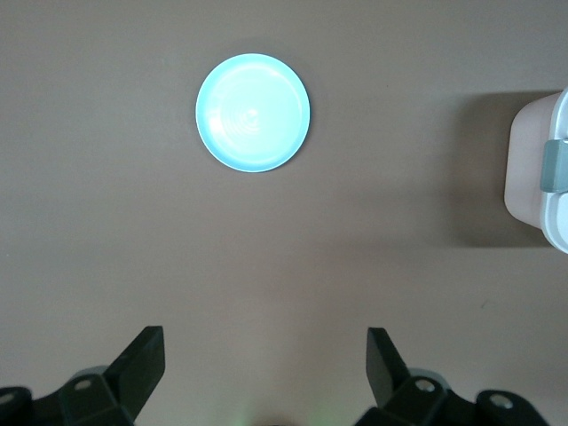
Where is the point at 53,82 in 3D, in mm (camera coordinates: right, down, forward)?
(-391, -225, 572)

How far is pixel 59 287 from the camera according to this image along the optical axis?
64.0 centimetres

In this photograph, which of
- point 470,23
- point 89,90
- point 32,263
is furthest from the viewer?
point 32,263

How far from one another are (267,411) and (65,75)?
2.325 ft

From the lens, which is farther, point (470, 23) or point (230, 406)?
point (230, 406)

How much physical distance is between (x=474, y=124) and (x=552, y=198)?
0.602 feet

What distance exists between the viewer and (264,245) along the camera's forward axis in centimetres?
61.0

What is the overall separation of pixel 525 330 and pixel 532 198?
281 millimetres

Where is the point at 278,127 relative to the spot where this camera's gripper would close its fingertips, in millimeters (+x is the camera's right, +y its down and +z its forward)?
(-4, -209, 400)

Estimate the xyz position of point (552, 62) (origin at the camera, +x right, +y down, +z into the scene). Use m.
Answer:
(0.418, -0.243, 0.537)

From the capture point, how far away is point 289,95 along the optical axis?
55.3cm

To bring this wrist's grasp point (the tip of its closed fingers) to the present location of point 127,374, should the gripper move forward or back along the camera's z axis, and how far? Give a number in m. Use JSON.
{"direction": "back", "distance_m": 0.047}

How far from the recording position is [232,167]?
585 mm

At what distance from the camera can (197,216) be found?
0.60 metres

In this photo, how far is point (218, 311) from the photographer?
63.7 centimetres

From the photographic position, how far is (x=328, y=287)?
2.033 feet

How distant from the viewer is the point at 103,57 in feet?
1.84

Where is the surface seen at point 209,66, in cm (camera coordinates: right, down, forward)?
(-12.5, -24.6, 55.8)

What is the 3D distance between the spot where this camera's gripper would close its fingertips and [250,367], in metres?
0.54

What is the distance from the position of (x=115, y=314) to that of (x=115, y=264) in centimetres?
9.9

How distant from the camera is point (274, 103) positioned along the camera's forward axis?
21.91 inches

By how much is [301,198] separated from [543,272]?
1.464ft

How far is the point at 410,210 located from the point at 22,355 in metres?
0.79

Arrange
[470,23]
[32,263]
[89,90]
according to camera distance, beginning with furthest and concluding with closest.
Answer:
[32,263]
[89,90]
[470,23]

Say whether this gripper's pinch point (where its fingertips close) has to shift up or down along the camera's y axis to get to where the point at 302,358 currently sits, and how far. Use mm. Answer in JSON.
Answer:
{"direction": "down", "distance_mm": 204}

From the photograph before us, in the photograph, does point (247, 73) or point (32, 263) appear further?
point (32, 263)
